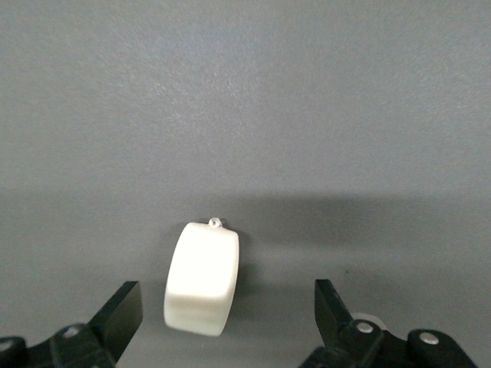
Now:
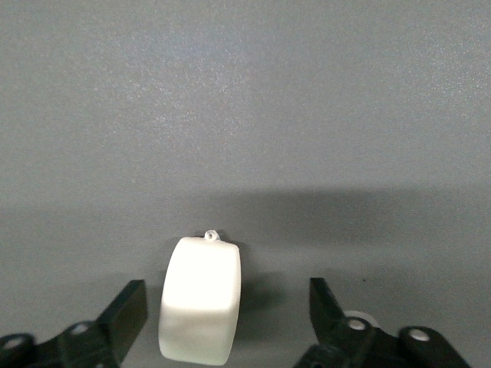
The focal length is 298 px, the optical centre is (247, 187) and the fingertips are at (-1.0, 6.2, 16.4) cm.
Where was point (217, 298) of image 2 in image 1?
[217, 280]
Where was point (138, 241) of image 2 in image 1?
[148, 223]
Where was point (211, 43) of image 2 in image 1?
[226, 51]
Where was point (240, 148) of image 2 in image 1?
[245, 147]
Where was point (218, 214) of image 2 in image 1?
[221, 204]
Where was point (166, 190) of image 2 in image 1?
[176, 180]
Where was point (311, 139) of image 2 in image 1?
[309, 143]
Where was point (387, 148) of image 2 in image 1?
[376, 156]
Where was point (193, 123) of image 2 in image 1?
[205, 121]
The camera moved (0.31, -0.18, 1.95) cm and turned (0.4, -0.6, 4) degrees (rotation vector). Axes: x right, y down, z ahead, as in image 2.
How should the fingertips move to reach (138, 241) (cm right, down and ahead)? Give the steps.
In image 1: (148, 223)
Lens distortion: small
With the camera's turn undone = (148, 223) rotated by (-0.4, 0.6, -4) degrees = (154, 232)
Disparity in x = 154 - 138 = 16 px
Pixels from centre = 154 - 247 = -93 px
Depth = (focal length * move right - pixels from centre * move ahead) / disparity = (298 * 0.31 - (-93) * 1.95) / 16 = (92.38 - (-181.35)) / 16 = 273.73 / 16 = 17.1 cm
Right of the camera = (x - centre x) * depth / focal length = (138 - 247) * 17.1 / 298 = -6.3 cm
Down from the camera = (y - centre y) * depth / focal length = (241 - 187) * 17.1 / 298 = 3.1 cm
Offset = (right, down, depth) - fingertips = (-6.3, 3.1, 17.1) - (-1.0, 6.2, 16.4) = (-5.3, -3.1, 0.7) cm
Would the fingertips close on that exact spot? no
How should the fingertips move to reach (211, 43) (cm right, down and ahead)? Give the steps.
In image 1: (226, 51)
Lens distortion: small, but the shift is too small to rely on once the turn is undone
Depth by eye ≈ 15.3 cm
Right of the camera = (x - centre x) * depth / focal length = (211 - 247) * 15.3 / 298 = -1.8 cm
Down from the camera = (y - centre y) * depth / focal length = (43 - 187) * 15.3 / 298 = -7.4 cm
Offset = (right, down, depth) - fingertips = (-1.8, -7.4, 15.3) - (-1.0, 6.2, 16.4) = (-0.8, -13.6, -1.1) cm
Would the fingertips close on that exact spot? no
